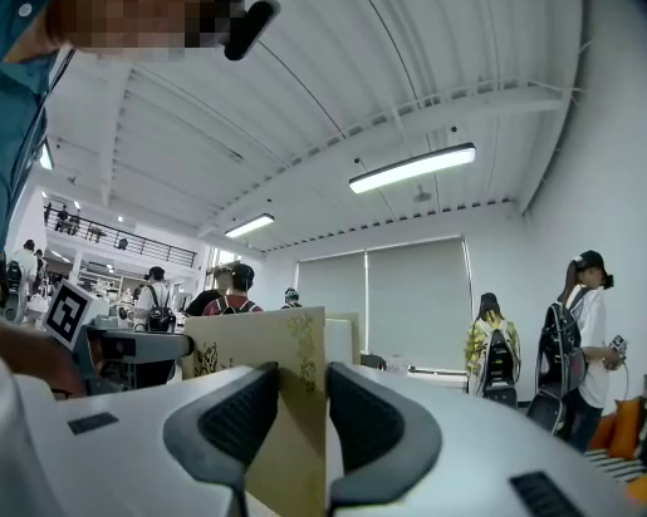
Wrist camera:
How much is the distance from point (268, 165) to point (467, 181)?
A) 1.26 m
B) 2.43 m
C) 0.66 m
B
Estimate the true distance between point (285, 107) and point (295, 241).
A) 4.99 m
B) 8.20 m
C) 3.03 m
C
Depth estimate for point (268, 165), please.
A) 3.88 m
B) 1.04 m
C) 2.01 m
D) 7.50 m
C
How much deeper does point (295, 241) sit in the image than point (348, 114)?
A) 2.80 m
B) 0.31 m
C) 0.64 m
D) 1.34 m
A
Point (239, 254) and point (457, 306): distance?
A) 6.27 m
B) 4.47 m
B
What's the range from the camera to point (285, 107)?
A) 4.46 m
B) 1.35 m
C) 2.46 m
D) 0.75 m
B
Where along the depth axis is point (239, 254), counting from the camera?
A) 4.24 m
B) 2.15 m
A
